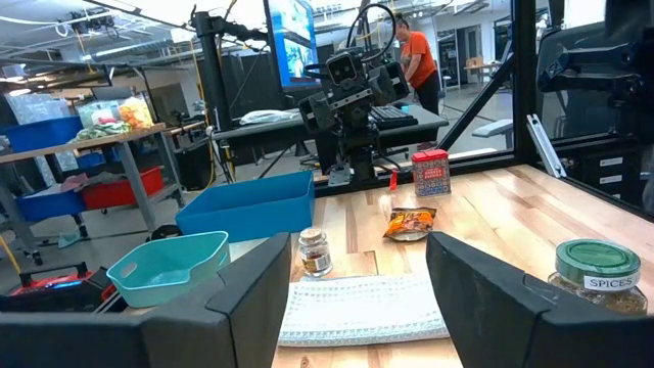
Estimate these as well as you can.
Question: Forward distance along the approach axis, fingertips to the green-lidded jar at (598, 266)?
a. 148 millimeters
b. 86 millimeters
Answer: b

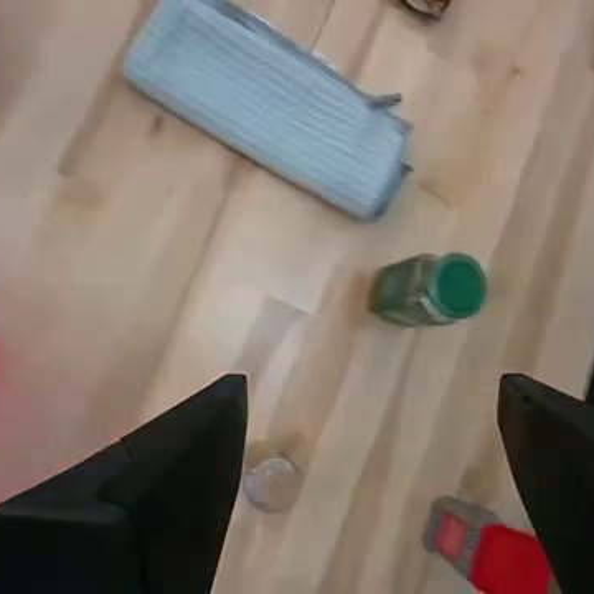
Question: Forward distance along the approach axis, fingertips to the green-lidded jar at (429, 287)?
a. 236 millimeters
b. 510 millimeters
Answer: a

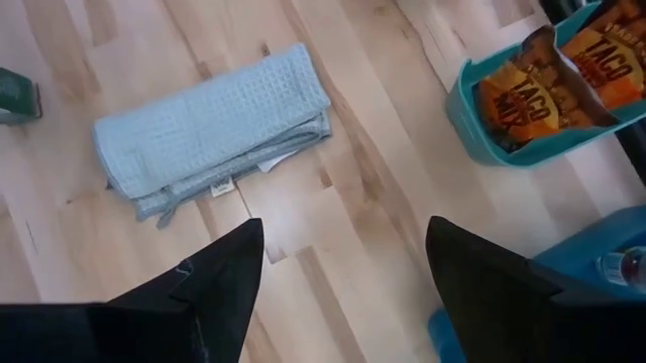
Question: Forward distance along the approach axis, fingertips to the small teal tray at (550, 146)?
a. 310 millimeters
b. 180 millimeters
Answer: b

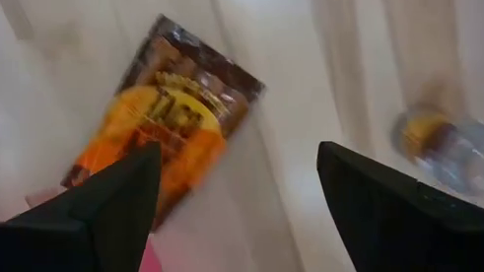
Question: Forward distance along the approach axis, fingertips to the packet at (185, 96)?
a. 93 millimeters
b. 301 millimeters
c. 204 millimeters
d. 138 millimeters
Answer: a

